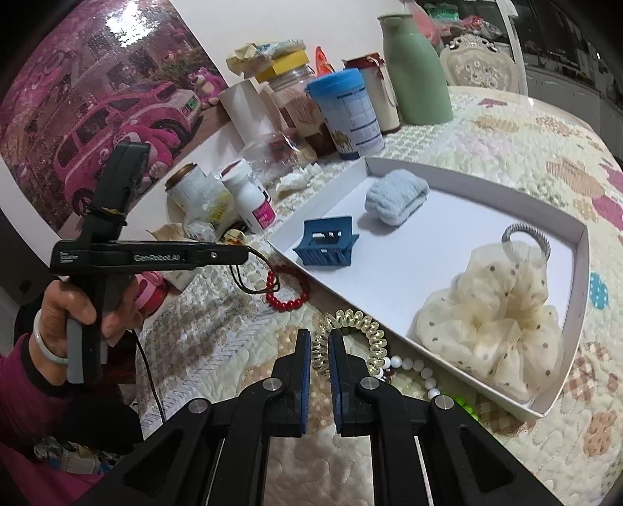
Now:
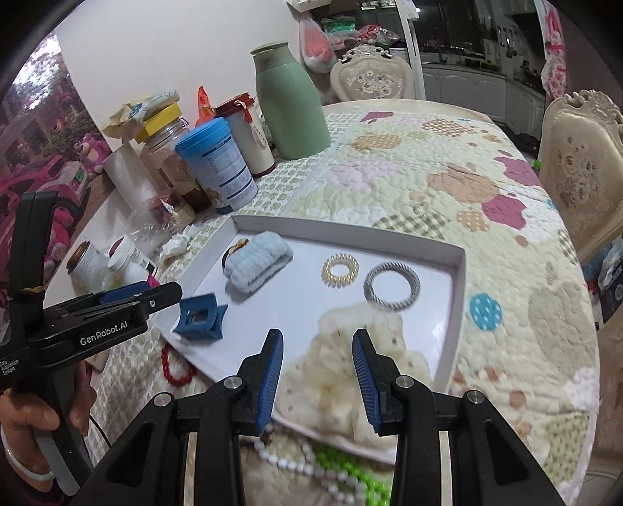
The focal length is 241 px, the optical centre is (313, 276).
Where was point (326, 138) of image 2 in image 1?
[449, 112]
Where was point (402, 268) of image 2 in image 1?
[534, 232]
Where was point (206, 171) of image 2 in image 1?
[338, 114]
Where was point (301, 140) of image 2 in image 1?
[427, 107]
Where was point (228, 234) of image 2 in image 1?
[358, 175]
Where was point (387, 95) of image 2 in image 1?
[494, 88]
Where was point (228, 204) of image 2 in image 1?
[356, 151]
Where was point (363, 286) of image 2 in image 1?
[501, 240]
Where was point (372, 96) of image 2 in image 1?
[480, 87]
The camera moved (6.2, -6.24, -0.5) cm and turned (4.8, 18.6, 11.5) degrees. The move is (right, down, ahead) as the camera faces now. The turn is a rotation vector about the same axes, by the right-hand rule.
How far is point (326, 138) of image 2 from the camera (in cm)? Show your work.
In image 1: (449, 112)
Lens distortion: too large to triangulate
Estimated depth ~ 49.1 cm
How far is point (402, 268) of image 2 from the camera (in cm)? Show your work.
In image 1: (534, 232)
Lens distortion: too large to triangulate
Estimated depth ~ 25.3 cm
